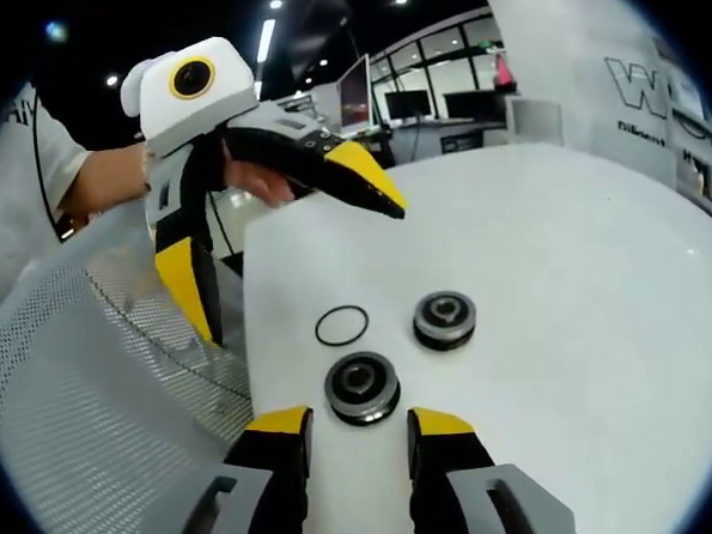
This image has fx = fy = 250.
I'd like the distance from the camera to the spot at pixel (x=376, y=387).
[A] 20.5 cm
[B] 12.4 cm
B
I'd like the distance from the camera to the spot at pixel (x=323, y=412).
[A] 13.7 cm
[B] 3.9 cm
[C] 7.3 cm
A
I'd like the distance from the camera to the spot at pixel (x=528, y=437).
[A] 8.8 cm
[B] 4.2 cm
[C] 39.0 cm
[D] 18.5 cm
A
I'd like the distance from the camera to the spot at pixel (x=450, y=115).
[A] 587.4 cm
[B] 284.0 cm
B
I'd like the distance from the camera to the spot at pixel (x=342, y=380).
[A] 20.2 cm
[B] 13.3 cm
B
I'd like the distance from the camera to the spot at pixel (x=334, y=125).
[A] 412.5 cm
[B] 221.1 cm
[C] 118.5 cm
A
